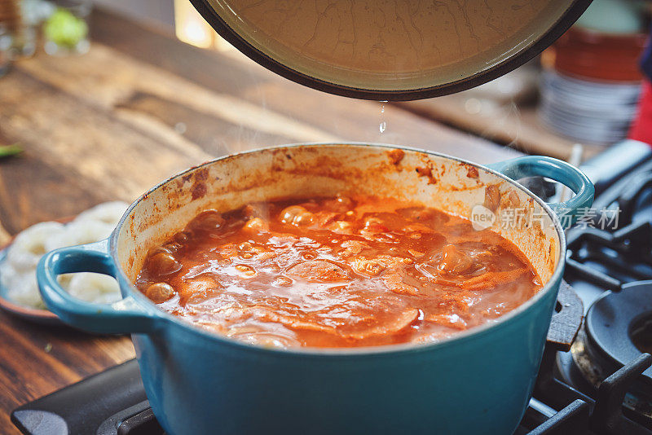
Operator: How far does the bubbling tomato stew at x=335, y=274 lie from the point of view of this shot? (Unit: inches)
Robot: Roughly 23.0 inches.
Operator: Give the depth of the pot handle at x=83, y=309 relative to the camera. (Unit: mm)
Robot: Roughly 473 millimeters.
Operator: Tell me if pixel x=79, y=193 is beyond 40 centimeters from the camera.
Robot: Yes.
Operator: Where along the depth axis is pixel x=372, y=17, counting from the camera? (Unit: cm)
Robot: Roughly 58.8 centimeters.
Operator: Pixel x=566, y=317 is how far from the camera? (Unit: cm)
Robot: Roughly 59.2 centimeters.
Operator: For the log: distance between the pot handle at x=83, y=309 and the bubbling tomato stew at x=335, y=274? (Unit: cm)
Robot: Roughly 17.2 centimeters.
